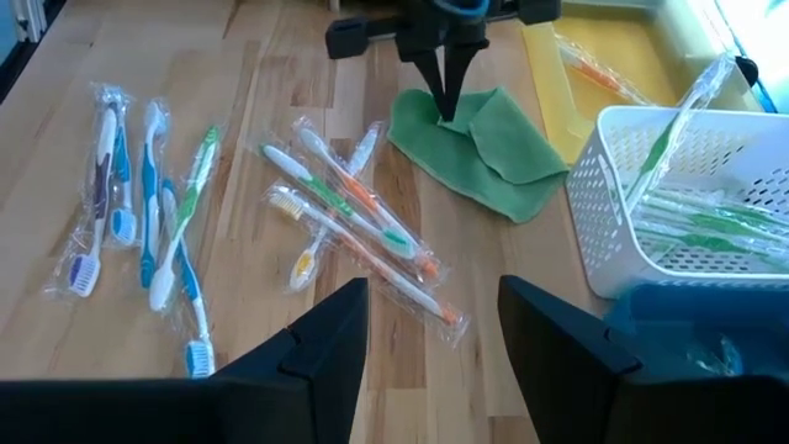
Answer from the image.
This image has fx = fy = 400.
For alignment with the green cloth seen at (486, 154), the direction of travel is right.
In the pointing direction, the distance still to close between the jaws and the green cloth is 28.6 cm.
